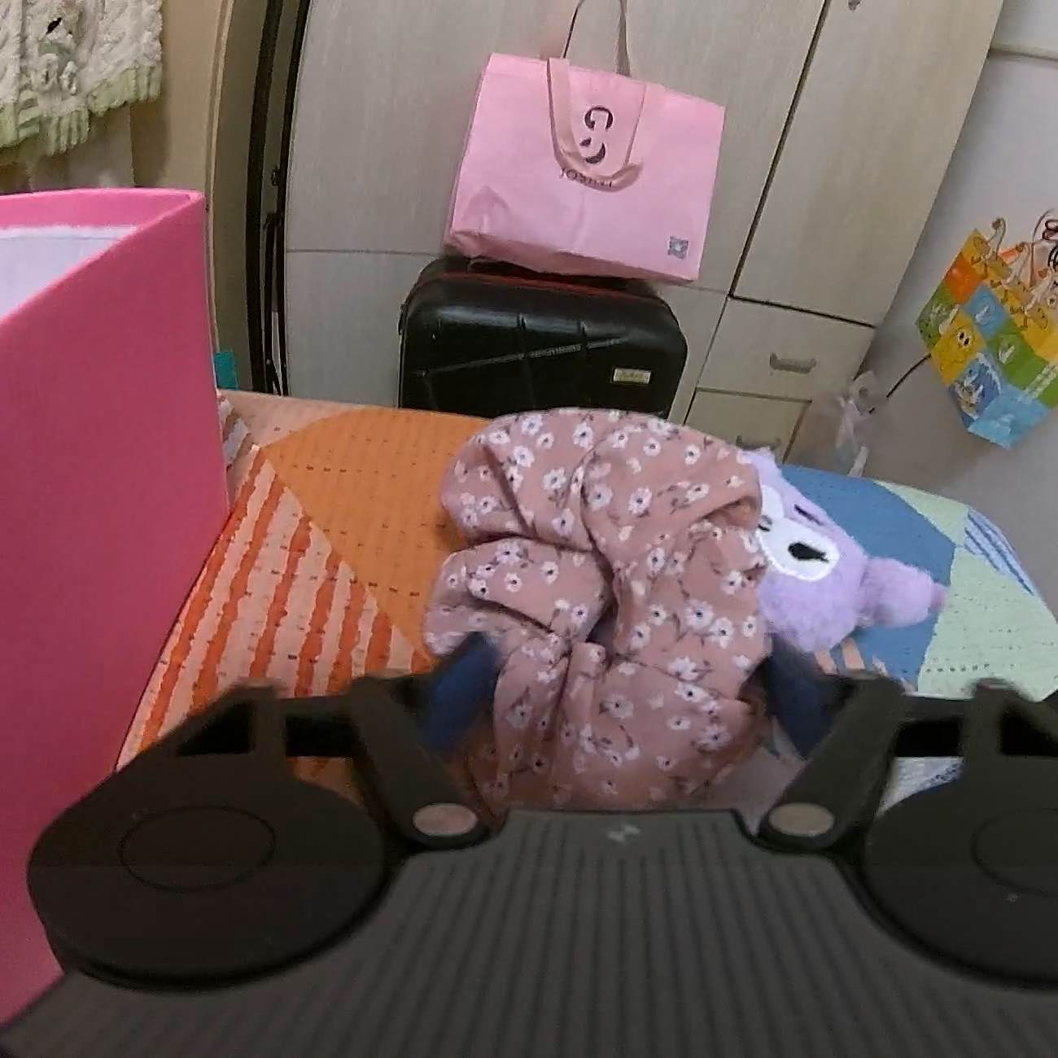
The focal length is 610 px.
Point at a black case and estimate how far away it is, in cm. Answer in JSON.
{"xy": [491, 339], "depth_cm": 67.0}
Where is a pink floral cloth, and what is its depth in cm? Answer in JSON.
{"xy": [609, 570], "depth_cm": 14.0}
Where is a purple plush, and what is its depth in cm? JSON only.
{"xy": [822, 589], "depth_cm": 17.2}
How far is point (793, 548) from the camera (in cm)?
18.4
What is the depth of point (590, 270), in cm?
71.3
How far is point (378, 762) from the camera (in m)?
0.070
